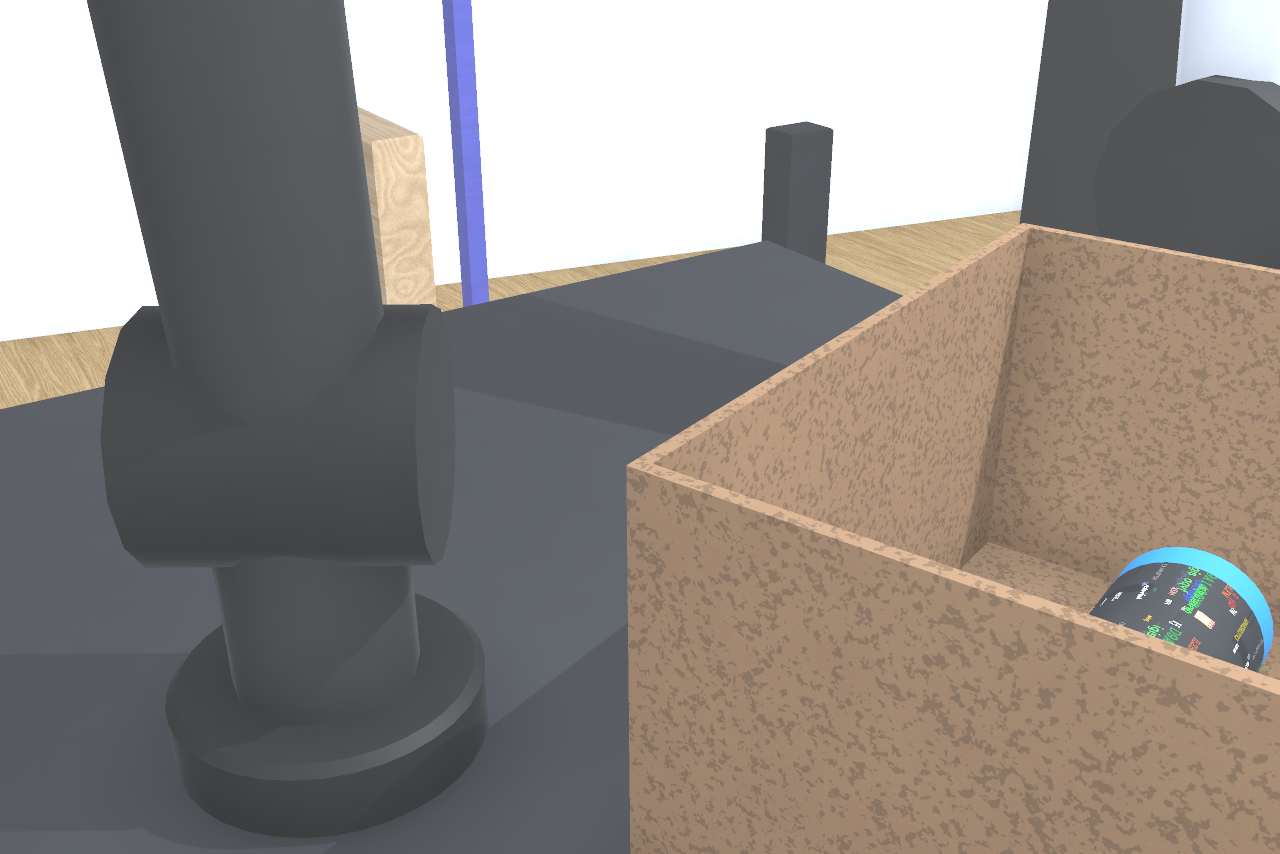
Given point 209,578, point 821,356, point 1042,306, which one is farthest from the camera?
point 209,578

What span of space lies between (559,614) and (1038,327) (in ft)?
0.86

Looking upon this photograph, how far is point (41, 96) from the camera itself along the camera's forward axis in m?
2.53

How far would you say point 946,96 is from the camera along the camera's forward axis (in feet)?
10.78

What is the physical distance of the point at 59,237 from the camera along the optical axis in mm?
2651

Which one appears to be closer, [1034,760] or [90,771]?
[1034,760]

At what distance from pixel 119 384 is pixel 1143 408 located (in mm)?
432

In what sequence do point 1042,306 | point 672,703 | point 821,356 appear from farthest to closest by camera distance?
1. point 1042,306
2. point 821,356
3. point 672,703

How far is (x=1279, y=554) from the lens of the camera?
1.866 ft

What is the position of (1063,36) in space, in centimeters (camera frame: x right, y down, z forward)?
(40.3, -37.2, 121.9)

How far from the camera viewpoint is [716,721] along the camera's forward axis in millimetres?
393

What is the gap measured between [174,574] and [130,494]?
230 millimetres

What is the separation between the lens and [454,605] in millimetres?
614

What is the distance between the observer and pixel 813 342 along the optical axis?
910mm

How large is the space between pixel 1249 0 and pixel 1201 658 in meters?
0.38

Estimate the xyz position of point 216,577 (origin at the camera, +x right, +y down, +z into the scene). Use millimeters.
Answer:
(-157, 56, 475)

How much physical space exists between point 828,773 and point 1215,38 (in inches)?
15.65

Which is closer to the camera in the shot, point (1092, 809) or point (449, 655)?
point (1092, 809)

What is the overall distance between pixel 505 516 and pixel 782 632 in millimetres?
346

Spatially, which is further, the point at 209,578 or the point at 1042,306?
the point at 209,578

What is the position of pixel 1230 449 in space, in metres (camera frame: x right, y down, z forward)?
(0.261, 0.010, 0.565)

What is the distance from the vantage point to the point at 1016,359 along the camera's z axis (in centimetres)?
61.3

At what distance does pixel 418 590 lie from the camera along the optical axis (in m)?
0.63
